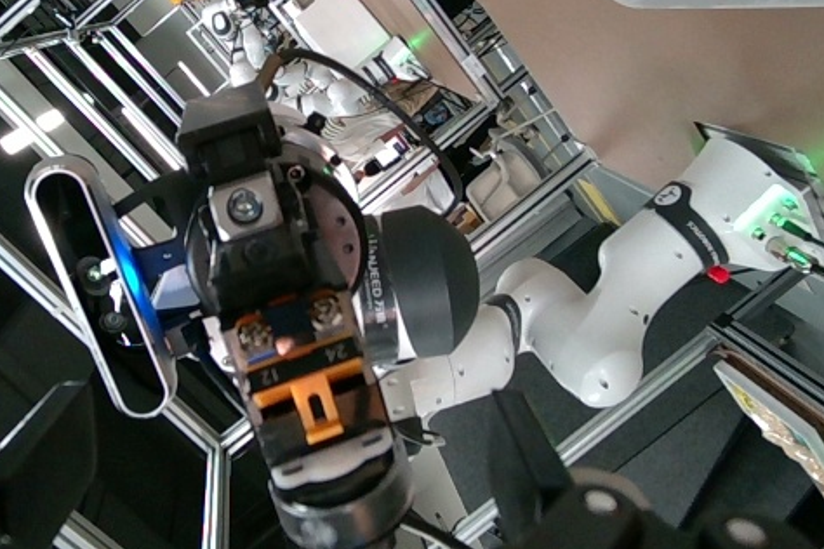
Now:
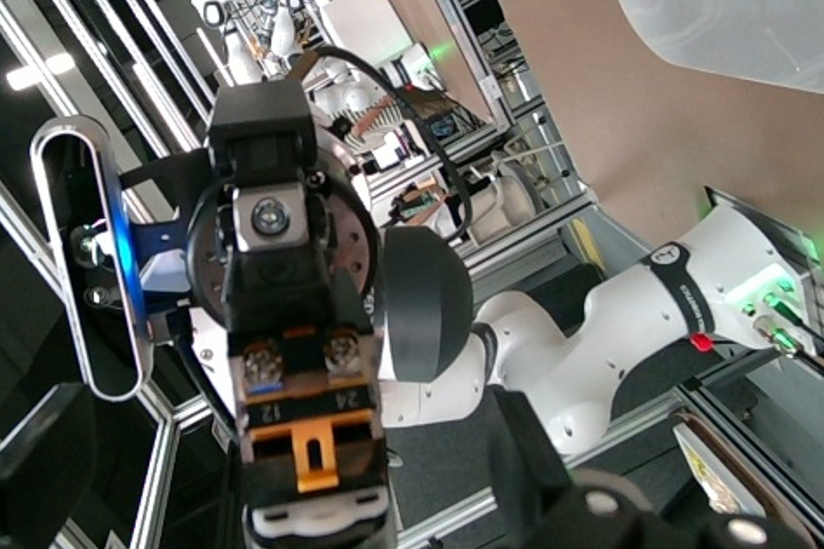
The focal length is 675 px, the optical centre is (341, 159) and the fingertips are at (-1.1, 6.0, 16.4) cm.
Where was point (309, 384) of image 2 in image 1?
[299, 344]
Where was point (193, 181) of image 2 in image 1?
[183, 197]
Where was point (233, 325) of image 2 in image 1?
[221, 304]
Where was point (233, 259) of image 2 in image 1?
[218, 250]
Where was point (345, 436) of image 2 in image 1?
[342, 387]
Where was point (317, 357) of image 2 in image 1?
[302, 319]
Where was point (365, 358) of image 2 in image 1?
[348, 314]
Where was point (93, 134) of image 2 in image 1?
[80, 170]
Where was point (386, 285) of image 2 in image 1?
[390, 267]
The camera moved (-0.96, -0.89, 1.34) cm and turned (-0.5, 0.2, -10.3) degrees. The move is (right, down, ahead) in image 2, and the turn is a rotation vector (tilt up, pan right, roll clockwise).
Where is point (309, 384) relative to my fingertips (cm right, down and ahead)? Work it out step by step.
Same point in image 1: (299, 344)
Lens distortion: small
With the camera's turn undone = (299, 344) rotated by (0.5, -0.2, 10.3) degrees = (265, 327)
Shift in y = 327 - 384 = -57 px
Pixels from centre = 327 - 159 = 168 px
Depth = (focal length × move down - pixels from centre × move ahead) / shift = (675 × (-0.89) - 168 × 1.34) / (-57) = (-600.75 - 225.12) / (-57) = -825.87 / (-57) = 14.5 cm
Right of the camera = (x - centre x) × depth / focal length = (309 - 341) × 14.5 / 675 = -0.7 cm
Down from the camera = (y - centre y) × depth / focal length = (384 - 159) × 14.5 / 675 = 4.8 cm
From the fingertips = (right, down, depth) - fingertips = (-0.7, 4.8, 14.5) - (-1.1, 6.0, 16.4) = (0.4, -1.2, -1.9) cm
Between the fingers? maybe
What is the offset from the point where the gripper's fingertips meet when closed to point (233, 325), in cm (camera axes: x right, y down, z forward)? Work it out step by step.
Same point in image 1: (221, 304)
Lens distortion: small
With the camera's turn undone = (221, 304) rotated by (0.5, -0.2, 10.3) degrees = (195, 274)
Shift in y = 274 - 325 = -51 px
Pixels from centre = 274 - 159 = 115 px
Depth = (focal length × move down - pixels from centre × move ahead) / shift = (675 × (-0.89) - 115 × 1.34) / (-51) = (-600.75 - 154.1) / (-51) = -754.85 / (-51) = 14.8 cm
Right of the camera = (x - centre x) × depth / focal length = (233 - 341) × 14.8 / 675 = -2.4 cm
Down from the camera = (y - centre y) × depth / focal length = (325 - 159) × 14.8 / 675 = 3.6 cm
From the fingertips = (right, down, depth) - fingertips = (-2.4, 3.6, 14.8) - (-1.1, 6.0, 16.4) = (-1.3, -2.4, -1.6) cm
Between the fingers? no
